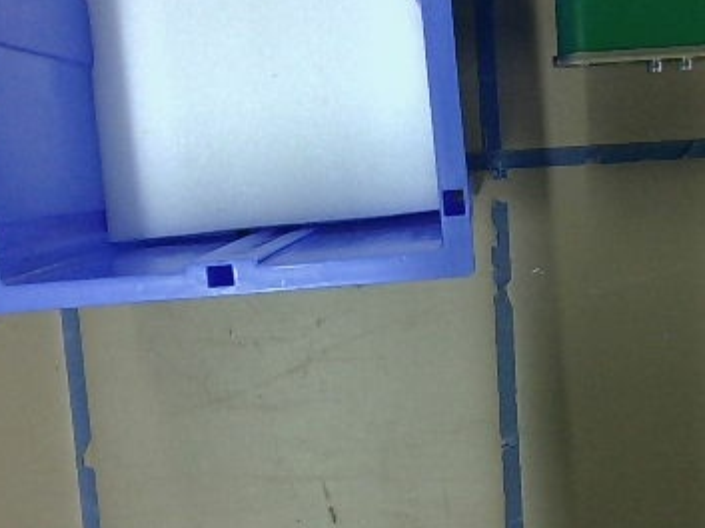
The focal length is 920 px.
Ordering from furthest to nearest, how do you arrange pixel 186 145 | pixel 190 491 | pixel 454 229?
pixel 190 491
pixel 186 145
pixel 454 229

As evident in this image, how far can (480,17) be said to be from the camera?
48.2cm

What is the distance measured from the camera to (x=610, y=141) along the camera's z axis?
0.48 metres

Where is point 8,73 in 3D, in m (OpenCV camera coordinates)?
(-0.145, -0.081, 0.414)

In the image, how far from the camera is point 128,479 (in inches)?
21.55

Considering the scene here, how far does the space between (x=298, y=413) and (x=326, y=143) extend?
156 mm

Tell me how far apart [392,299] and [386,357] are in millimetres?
33

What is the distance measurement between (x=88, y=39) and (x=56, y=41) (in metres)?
0.03

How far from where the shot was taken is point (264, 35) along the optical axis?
1.535 ft

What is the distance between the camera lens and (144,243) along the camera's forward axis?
19.21 inches

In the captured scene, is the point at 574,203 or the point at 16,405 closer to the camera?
the point at 574,203

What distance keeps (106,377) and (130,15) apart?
0.657 feet

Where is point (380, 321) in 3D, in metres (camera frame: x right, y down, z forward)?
(0.016, 0.031, 0.512)

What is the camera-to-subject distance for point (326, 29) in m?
0.46

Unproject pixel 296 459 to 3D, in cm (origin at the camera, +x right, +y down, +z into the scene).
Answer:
(-3.1, 11.0, 53.0)

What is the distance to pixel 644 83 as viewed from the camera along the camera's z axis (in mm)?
473

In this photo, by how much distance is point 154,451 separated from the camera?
1.781 feet

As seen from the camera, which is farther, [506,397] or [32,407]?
[32,407]

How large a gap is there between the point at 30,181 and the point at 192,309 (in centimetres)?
13.0

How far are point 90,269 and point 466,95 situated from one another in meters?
0.21

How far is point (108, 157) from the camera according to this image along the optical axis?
1.594ft

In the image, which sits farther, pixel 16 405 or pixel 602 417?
pixel 16 405

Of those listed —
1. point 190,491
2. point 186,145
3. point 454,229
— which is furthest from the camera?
point 190,491
